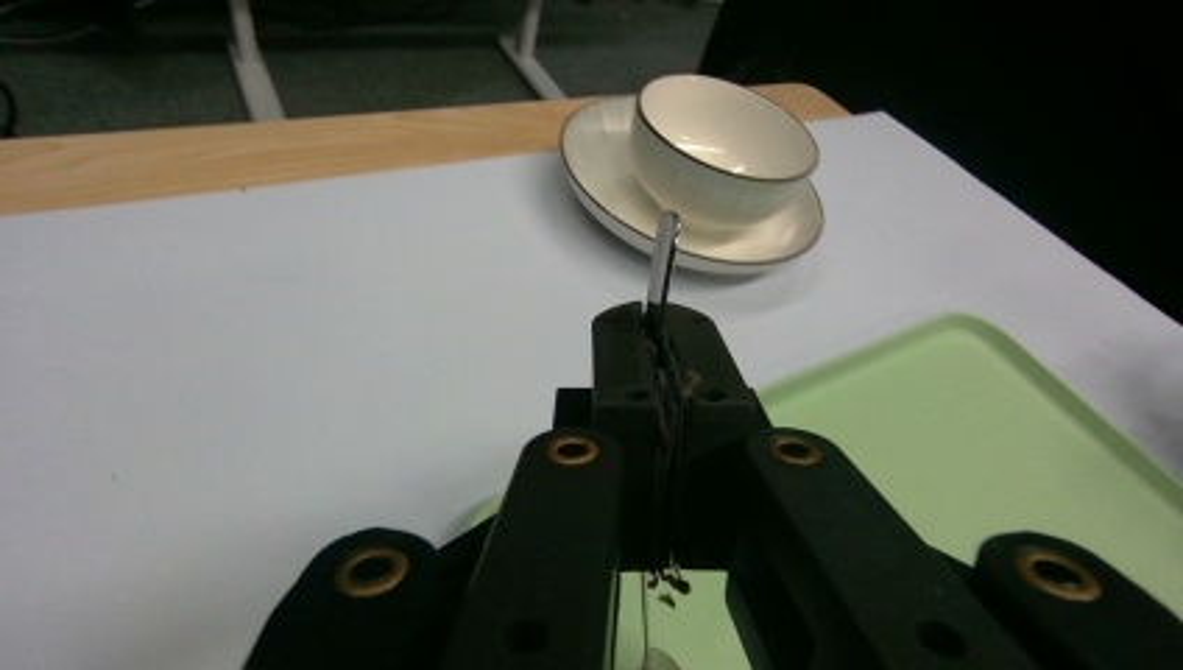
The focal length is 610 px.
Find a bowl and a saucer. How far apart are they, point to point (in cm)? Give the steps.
Bowl: pixel (724, 149), depth ≈ 41.1 cm
Saucer: pixel (777, 238), depth ≈ 39.0 cm
Offset in the image plane ≈ 7.1 cm
Depth offset = 41.1 - 39.0 = 2.1 cm
Distance = √(offset in the image plane² + depth offset²) = √(7.1² + 2.1²) = 7.4 cm
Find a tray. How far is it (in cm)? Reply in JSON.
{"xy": [983, 448], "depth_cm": 33.5}
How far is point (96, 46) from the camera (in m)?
1.454
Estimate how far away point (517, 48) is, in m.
1.831
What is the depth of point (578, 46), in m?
2.075
